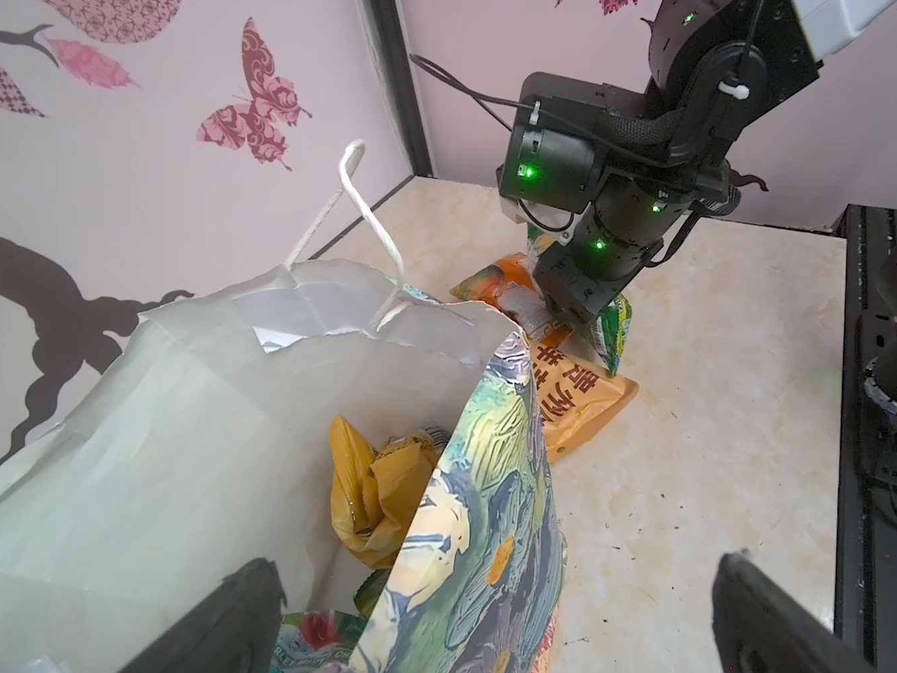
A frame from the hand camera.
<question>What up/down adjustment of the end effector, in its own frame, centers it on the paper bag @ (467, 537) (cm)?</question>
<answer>3.2 cm down.</answer>
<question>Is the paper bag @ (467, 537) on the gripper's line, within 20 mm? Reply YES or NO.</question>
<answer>NO.</answer>
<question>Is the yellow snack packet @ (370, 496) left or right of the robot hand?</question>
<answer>Left.</answer>
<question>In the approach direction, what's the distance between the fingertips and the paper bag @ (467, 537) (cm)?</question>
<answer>3.8 cm.</answer>
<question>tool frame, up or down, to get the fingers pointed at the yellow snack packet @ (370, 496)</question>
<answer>Down.</answer>
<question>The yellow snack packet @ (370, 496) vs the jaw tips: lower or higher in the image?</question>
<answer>Higher.</answer>
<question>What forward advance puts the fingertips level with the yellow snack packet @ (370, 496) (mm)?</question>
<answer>145 mm.</answer>
